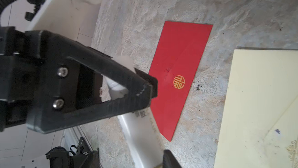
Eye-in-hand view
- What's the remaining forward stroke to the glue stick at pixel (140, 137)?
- Roughly 0.011 meters.
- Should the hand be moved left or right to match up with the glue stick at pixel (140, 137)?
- Right.
